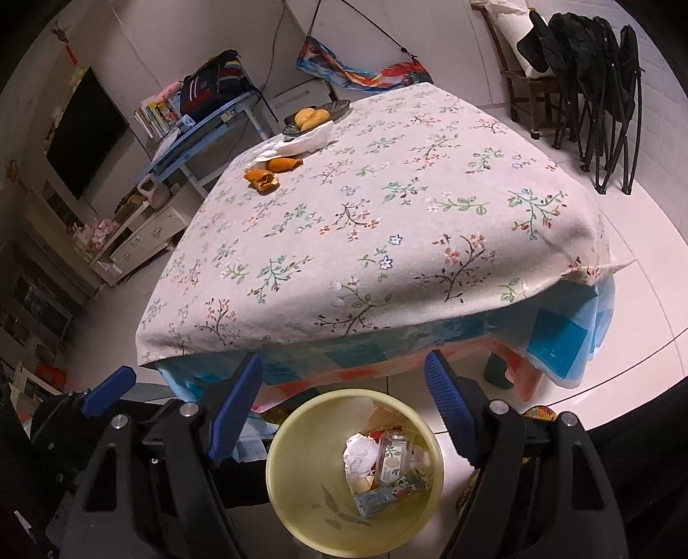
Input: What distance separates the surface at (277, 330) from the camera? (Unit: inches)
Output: Approx. 8.0 inches
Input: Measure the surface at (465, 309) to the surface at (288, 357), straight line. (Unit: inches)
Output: Approx. 7.2 inches
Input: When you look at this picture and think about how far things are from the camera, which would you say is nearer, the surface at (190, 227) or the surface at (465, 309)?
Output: The surface at (465, 309)
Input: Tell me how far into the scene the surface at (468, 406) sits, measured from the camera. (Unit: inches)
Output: Approx. 2.9 inches
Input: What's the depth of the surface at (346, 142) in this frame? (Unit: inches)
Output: Approx. 13.2 inches
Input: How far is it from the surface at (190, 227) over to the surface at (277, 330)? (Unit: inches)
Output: Approx. 12.0 inches
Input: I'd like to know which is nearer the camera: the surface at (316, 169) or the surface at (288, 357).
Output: The surface at (288, 357)
